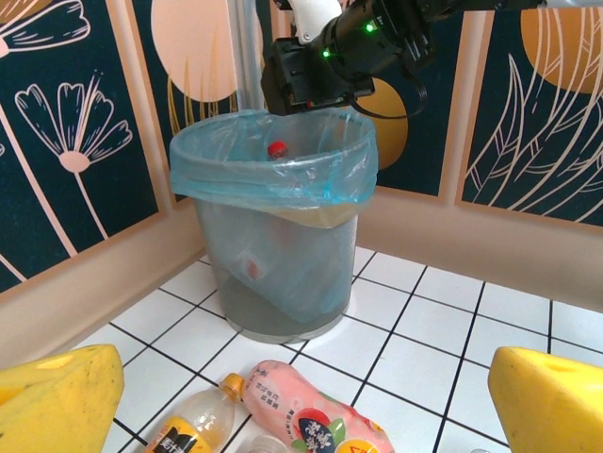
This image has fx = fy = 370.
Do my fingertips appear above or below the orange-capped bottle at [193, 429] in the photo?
The fingertips appear above the orange-capped bottle at [193, 429] in the photo.
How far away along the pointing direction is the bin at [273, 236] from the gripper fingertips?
In the gripper's forward direction, the gap from the tips to the bin at [273, 236] measures 32.6 cm.
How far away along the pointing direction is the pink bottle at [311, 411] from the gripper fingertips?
In the gripper's forward direction, the gap from the tips to the pink bottle at [311, 411] measures 19.0 cm.
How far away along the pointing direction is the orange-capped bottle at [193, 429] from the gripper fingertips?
In the gripper's forward direction, the gap from the tips to the orange-capped bottle at [193, 429] measures 17.3 cm.
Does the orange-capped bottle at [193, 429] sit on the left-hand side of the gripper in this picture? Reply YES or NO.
YES.
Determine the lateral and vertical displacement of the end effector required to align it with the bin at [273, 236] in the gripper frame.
Aligning the claw with the bin at [273, 236] in the gripper's own frame takes 3.4 cm left and 13.4 cm down.
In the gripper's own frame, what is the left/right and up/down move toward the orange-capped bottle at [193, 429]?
The in-plane displacement from the gripper axis to the orange-capped bottle at [193, 429] amounts to 10.9 cm left and 27.2 cm down.
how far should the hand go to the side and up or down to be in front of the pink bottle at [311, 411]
Before approaching the pink bottle at [311, 411], the arm must first move 1.0 cm right and 26.6 cm down.
